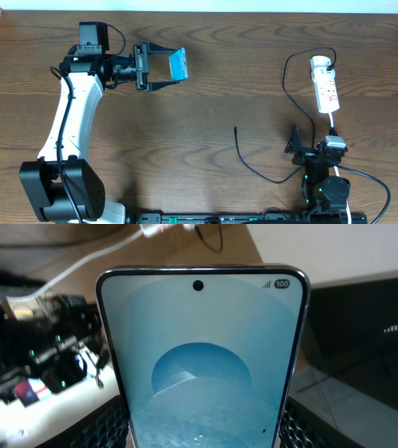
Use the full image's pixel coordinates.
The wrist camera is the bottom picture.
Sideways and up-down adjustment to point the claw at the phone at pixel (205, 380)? Right by 0.3 cm, up by 2.1 cm.
